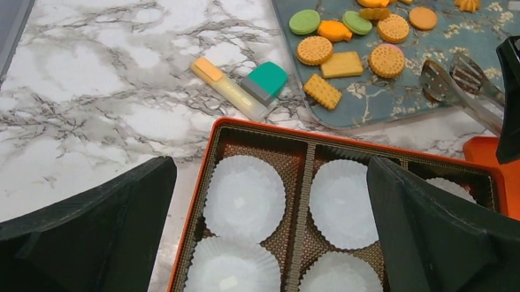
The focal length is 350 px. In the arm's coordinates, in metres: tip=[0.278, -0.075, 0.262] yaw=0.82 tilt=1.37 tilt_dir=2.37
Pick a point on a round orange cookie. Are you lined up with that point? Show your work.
Round orange cookie: pixel (315, 50)
Where the gripper would land if lowered straight down: (255, 247)
Offset right in the picture ≈ 0.068 m
Offset up in the picture ≈ 0.250 m
Picture right, in the arm's axes = (cos(yaw), sin(yaw)) = (cos(0.82), sin(0.82)) = (0.682, 0.731)
Picture up, in the arm's axes = (-sin(yaw), cos(yaw)) = (-0.731, 0.682)
Move = offset right * picture right + offset up * picture up = 0.068 * (0.682, 0.731) + 0.250 * (-0.731, 0.682) = (-0.136, 0.220) m
Target = tip + move = (0.278, -0.075) + (-0.136, 0.220) = (0.142, 0.145) m
Length of the move = sqrt((-0.136)^2 + 0.220^2) = 0.259 m
Lined up (within 0.02 m)? 0.259 >= 0.02, so no
